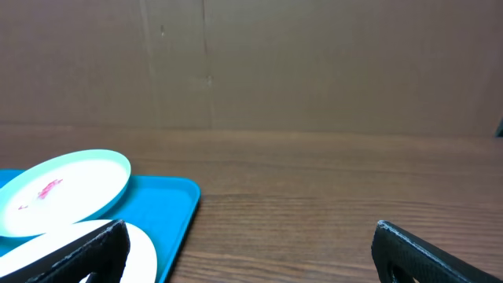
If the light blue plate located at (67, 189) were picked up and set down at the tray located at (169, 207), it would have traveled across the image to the right.
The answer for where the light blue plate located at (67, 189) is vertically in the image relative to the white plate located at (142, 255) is up.
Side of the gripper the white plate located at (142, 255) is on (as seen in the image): left
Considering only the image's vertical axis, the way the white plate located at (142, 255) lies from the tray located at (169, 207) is down.
